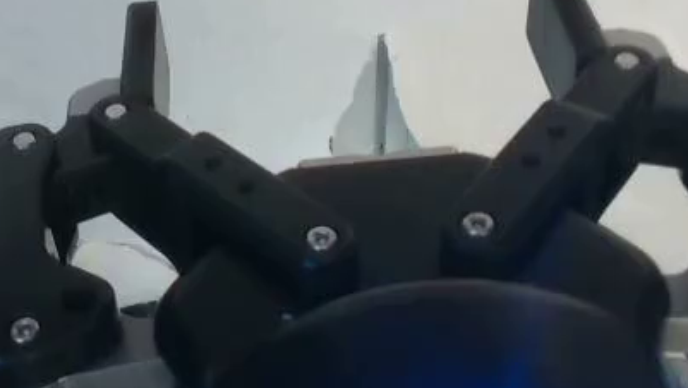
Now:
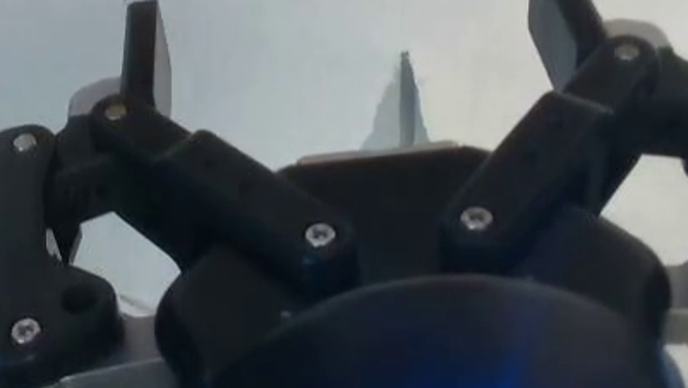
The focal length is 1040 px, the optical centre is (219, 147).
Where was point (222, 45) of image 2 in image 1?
[227, 29]
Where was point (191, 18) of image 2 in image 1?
[202, 6]
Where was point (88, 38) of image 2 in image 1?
[113, 23]
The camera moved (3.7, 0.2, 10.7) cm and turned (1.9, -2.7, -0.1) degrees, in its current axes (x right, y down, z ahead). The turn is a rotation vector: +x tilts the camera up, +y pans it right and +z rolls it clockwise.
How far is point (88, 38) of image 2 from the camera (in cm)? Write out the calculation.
Same point in image 1: (113, 23)
Lens distortion: small
Corrected for the turn = (113, 23) rotated by (-1.9, 2.7, 0.1) degrees = (163, 58)
Shift in x = 163 - 88 = 75 px
Pixels from centre = 163 - 219 = -56 px
Depth = (focal length × move right - pixels from centre × move ahead) / shift = (1040 × 3.7 - (-56) × 10.7) / 75 = (3848 - (-599.2)) / 75 = 4447.2 / 75 = 59.3 cm
